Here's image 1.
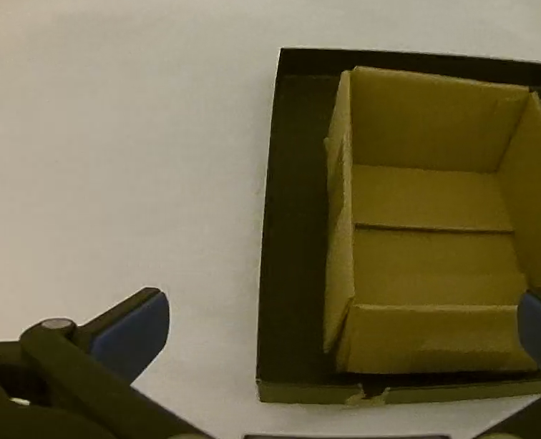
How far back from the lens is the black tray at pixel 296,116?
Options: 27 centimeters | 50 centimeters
50 centimeters

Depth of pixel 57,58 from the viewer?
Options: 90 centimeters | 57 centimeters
57 centimeters

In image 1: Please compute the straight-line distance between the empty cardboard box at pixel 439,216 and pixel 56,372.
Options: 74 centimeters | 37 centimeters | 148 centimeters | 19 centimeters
37 centimeters

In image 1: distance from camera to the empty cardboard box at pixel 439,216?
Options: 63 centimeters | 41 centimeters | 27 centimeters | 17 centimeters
41 centimeters

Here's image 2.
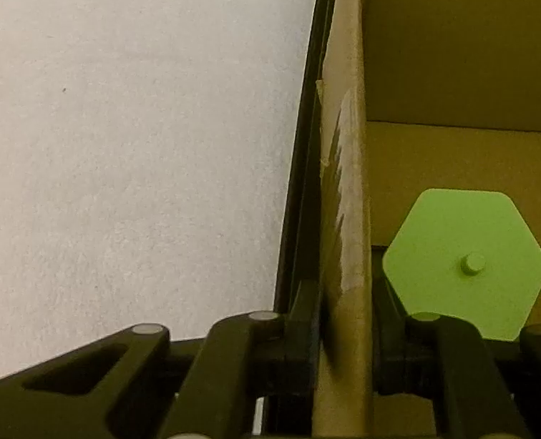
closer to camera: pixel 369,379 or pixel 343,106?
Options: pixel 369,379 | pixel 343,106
pixel 369,379

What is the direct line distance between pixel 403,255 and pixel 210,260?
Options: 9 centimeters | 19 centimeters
9 centimeters

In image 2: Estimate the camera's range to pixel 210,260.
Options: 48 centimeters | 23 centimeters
23 centimeters

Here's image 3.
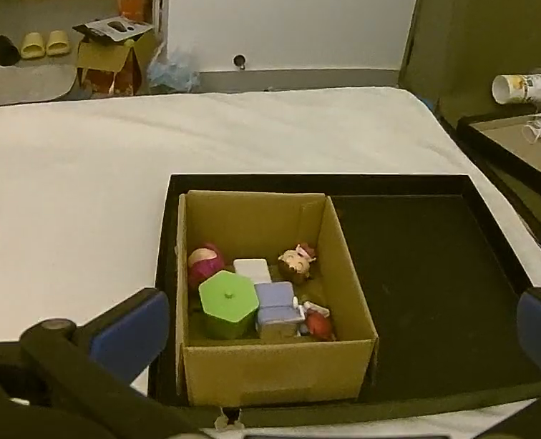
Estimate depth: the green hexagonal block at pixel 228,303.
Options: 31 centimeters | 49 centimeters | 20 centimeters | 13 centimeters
49 centimeters

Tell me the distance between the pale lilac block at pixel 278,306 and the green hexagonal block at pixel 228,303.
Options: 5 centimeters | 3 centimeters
5 centimeters

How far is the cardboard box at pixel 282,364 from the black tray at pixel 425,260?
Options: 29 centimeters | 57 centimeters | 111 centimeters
29 centimeters

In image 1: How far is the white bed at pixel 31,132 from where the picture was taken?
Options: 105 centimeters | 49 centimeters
49 centimeters

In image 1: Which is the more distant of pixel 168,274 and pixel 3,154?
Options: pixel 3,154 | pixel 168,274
pixel 3,154

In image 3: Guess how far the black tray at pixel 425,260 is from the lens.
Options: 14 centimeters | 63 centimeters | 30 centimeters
63 centimeters

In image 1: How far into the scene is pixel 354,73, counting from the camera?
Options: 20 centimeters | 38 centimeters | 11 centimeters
38 centimeters

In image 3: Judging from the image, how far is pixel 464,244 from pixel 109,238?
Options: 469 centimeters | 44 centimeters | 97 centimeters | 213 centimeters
44 centimeters

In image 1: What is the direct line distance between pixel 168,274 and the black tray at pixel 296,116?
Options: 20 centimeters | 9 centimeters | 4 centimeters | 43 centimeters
20 centimeters

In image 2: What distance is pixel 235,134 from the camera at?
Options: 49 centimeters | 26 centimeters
26 centimeters

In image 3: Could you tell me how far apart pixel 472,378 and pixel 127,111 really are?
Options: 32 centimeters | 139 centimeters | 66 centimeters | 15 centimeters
66 centimeters

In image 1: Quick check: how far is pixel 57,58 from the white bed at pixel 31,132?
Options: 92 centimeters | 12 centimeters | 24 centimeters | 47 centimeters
12 centimeters

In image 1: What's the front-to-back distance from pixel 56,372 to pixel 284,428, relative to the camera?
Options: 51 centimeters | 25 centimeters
25 centimeters

